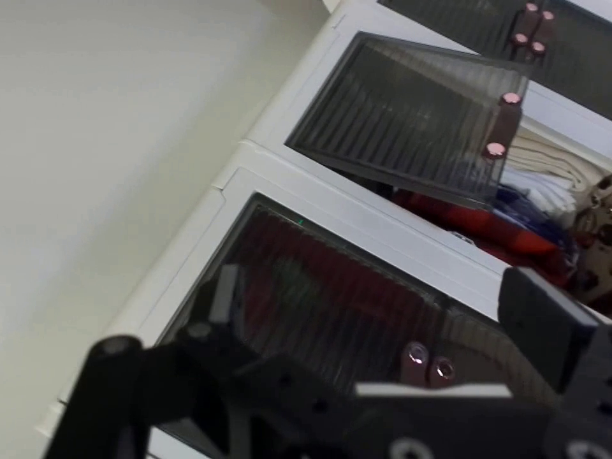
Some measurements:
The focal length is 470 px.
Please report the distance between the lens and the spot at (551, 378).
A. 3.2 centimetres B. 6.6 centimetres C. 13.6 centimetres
C.

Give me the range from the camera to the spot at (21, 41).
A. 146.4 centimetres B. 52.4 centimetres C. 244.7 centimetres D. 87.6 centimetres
D.

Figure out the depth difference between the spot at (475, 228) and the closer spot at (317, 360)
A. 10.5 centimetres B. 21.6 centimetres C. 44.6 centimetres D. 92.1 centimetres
B.

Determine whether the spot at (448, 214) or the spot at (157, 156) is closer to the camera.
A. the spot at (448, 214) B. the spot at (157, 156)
A.

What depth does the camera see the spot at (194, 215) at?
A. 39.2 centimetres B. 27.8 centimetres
A.

